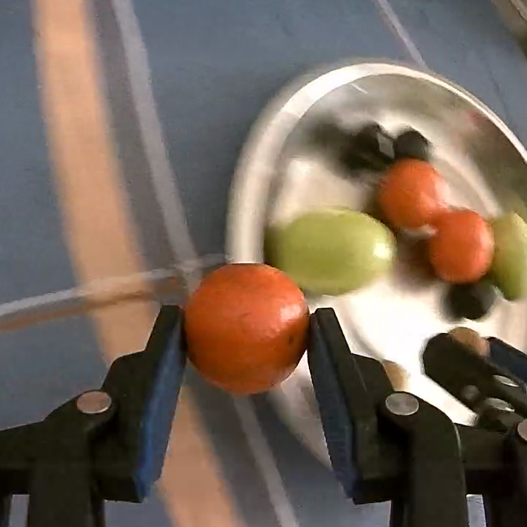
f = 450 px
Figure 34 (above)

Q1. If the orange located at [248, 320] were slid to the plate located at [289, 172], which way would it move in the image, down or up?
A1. up

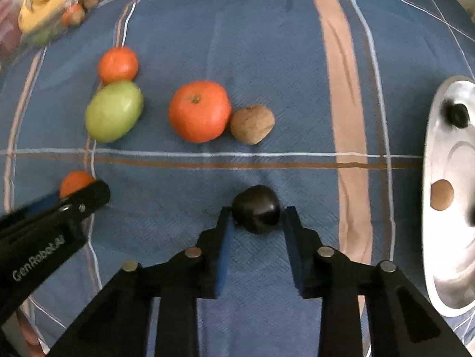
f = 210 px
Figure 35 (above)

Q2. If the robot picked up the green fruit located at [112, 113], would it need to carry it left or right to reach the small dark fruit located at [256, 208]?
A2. right

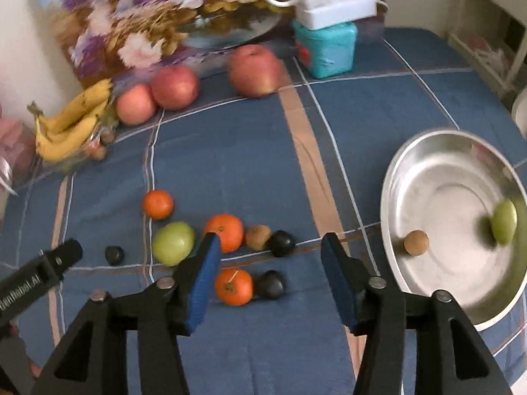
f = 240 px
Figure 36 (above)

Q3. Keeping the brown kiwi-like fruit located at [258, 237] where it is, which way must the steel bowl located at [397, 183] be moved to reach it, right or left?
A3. left

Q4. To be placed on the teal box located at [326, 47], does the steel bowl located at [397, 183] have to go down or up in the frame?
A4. up

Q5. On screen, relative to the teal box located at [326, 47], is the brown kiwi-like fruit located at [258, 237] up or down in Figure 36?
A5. down

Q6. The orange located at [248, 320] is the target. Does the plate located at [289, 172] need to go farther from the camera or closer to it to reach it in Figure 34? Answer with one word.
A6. closer

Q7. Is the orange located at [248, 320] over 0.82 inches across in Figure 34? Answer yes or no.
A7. Yes

